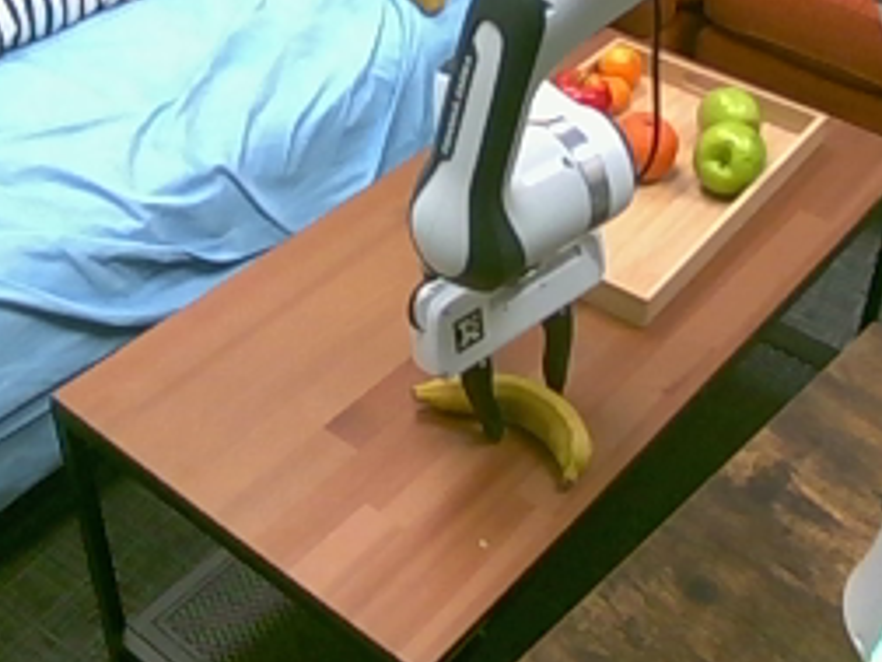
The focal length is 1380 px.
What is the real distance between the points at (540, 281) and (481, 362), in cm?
8.5
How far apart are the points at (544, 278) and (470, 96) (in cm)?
29.8
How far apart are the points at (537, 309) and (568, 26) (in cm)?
37.0
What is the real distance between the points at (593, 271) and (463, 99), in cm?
33.8
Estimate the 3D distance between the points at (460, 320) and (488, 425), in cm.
12.5
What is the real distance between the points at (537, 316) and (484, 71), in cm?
33.8
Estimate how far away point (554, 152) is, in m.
0.999
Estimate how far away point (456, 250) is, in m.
0.967
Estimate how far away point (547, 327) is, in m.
1.224
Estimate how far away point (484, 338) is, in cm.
114.2
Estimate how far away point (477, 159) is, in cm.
93.6
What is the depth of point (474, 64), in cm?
91.2
